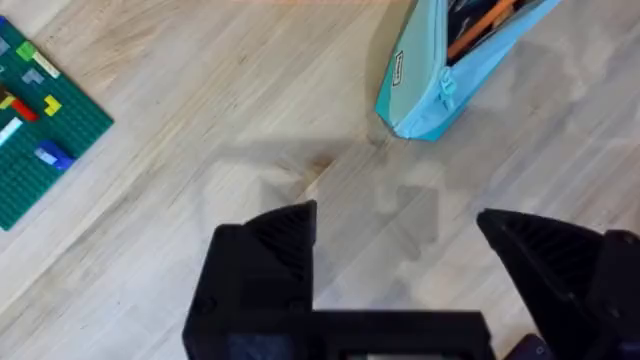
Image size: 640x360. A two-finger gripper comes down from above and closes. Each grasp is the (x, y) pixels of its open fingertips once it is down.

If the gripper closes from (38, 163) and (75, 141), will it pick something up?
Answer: Yes

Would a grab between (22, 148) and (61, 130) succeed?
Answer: No

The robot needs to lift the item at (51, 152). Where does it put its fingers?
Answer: [[42, 165], [70, 141]]

